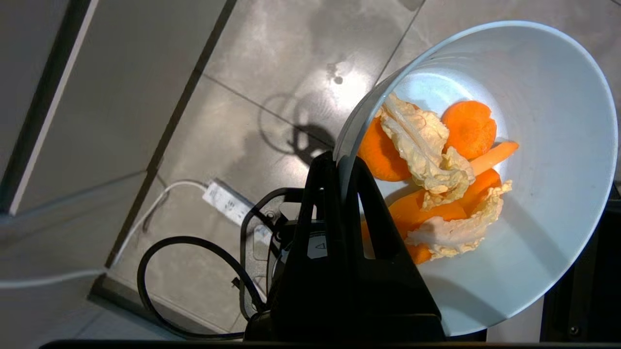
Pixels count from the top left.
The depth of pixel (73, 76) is 14 inches.
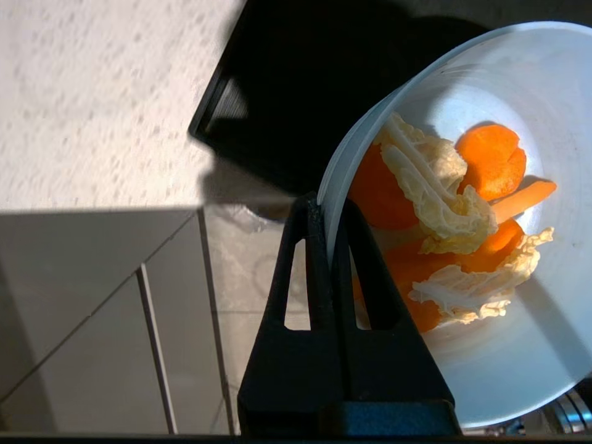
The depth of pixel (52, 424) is 18 inches.
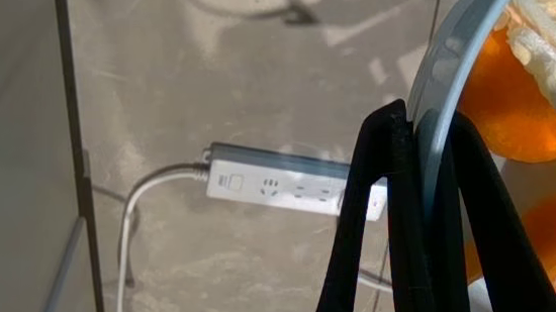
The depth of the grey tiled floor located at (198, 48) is 28 inches.
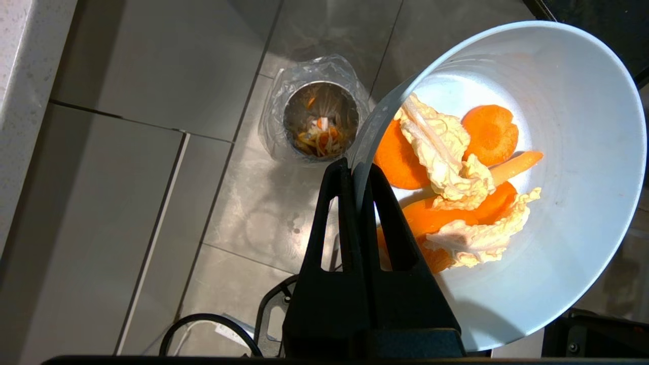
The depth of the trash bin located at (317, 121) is 41 inches.
